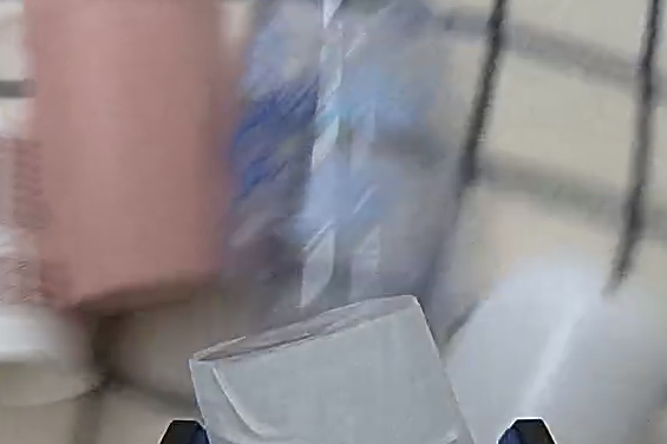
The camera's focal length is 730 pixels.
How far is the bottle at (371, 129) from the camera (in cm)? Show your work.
Physical size ≈ 5.9 cm
Edges: (239, 124), (448, 133)
Apparent size = √((448 − 239)² + (133 − 124)²) = 209 px
Distance from the camera = focal length × physical size / apparent size = 730 × 5.9 / 209 = 20.6 cm
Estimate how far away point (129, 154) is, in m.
0.207
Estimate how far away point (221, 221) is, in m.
0.216
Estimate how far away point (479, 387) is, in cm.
18.4
